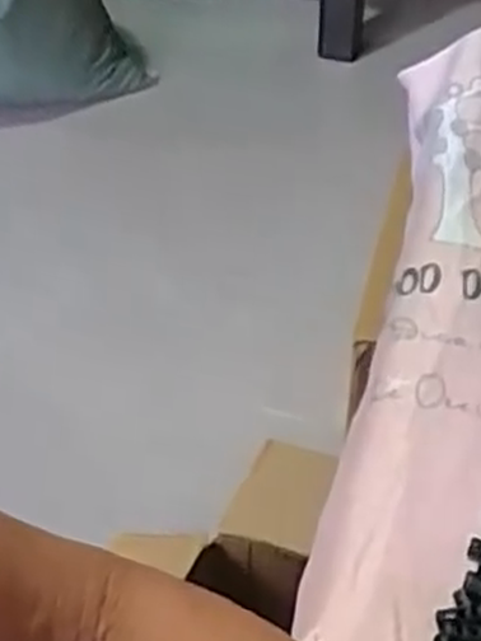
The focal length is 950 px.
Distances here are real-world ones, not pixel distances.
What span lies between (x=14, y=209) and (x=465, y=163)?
1383mm

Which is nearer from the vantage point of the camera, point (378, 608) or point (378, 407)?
point (378, 608)

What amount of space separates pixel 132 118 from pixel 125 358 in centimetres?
44.9

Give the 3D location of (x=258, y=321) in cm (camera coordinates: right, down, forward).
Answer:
(3.4, 0.3, 173.3)

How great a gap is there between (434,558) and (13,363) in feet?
5.129

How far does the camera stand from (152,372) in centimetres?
181.5

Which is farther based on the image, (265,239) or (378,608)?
(265,239)

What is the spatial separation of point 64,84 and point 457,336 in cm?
138.6

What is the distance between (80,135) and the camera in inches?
71.36

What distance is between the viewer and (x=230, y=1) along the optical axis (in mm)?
2109

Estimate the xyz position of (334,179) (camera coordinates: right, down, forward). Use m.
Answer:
(0.161, -0.239, 1.647)

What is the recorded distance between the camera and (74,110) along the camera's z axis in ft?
5.921

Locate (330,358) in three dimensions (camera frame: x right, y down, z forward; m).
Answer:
(0.160, 0.069, 1.683)

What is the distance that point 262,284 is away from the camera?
67.38 inches

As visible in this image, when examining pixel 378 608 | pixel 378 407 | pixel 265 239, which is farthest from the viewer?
pixel 265 239

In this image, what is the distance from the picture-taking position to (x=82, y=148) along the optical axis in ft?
5.986

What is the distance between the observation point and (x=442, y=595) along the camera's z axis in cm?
40.7

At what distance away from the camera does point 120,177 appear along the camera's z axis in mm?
1806

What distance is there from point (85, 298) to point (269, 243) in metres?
0.387

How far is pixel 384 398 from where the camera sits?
50.4cm

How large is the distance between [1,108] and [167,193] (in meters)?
0.342

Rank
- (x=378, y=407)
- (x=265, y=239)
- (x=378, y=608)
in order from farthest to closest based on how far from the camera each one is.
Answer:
(x=265, y=239) > (x=378, y=407) > (x=378, y=608)
